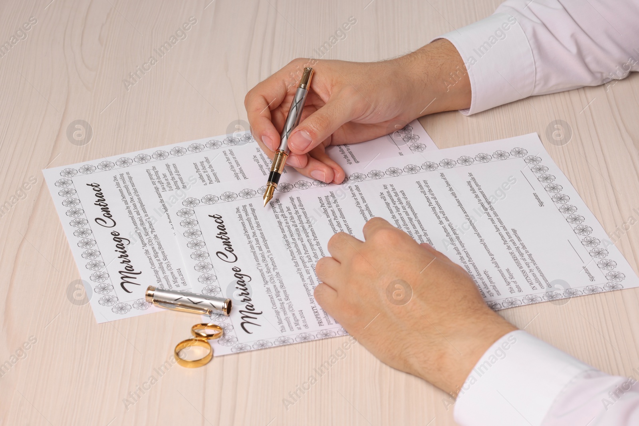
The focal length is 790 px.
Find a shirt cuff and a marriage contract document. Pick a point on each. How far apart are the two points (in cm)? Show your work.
Shirt cuff: at (494, 60), depth ≈ 59.7 cm
Marriage contract document: at (145, 197), depth ≈ 54.4 cm
Gap across the image ≈ 27.2 cm
Depth gap = 59.7 - 54.4 = 5.3 cm
Distance = sqrt(gap across the image^2 + depth gap^2) = sqrt(27.2^2 + 5.3^2) = 27.7 cm
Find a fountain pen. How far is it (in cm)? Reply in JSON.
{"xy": [287, 133], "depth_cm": 55.1}
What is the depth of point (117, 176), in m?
0.560
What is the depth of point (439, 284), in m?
0.466
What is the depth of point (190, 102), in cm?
61.7
